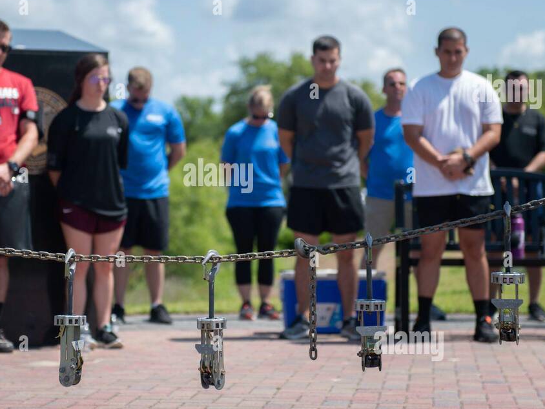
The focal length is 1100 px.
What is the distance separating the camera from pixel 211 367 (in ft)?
13.7

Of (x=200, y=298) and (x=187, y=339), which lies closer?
(x=187, y=339)

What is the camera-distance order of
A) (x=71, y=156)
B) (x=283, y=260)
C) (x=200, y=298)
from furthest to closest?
(x=283, y=260), (x=200, y=298), (x=71, y=156)

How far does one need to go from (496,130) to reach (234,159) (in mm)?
3246

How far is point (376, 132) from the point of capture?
1087 centimetres

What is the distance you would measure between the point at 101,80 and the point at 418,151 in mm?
2631

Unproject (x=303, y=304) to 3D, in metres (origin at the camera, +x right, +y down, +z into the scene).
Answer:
(0.27, 0.85, 9.41)

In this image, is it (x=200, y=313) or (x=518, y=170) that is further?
(x=200, y=313)

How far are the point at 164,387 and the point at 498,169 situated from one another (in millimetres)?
4209

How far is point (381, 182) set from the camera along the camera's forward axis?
10.9 meters

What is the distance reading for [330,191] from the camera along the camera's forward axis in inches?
370

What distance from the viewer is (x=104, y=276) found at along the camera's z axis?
890 cm

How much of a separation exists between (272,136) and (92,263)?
122 inches

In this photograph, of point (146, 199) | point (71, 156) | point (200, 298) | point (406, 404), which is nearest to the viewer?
point (406, 404)

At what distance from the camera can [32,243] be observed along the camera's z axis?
912 cm

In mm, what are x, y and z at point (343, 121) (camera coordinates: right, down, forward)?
(606, -703, 9425)

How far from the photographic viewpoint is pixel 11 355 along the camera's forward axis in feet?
27.6

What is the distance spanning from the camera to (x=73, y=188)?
28.8ft

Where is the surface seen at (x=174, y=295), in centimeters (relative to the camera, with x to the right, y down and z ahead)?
(-173, 160, 1931)

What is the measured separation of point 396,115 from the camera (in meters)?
10.9

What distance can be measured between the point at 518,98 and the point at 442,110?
171cm

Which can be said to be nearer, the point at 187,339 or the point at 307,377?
the point at 307,377

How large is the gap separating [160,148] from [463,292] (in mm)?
6227
